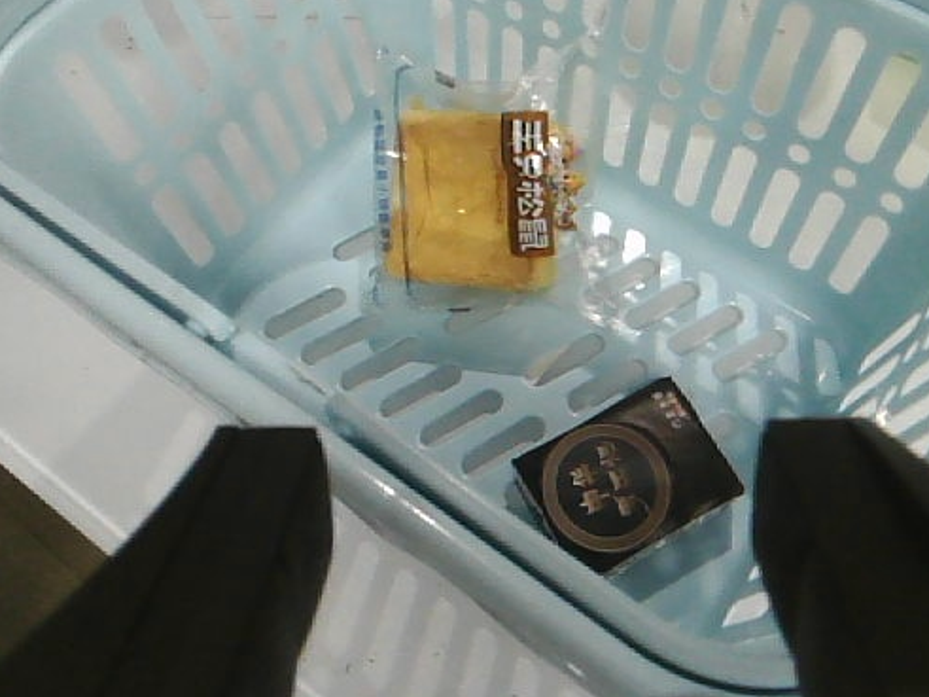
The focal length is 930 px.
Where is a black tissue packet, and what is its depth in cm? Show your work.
Position in the image: (623, 480)
Edges: (546, 525), (705, 430)
Size in the image = √((705 − 546)² + (525 − 430)²) = 185 px
Physical size ≈ 7.2 cm
Depth = focal length × physical size / size in the image = 930 × 7.2 / 185 = 36.2 cm
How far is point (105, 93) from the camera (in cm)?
32.1
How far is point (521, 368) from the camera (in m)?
0.408
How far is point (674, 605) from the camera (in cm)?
35.7
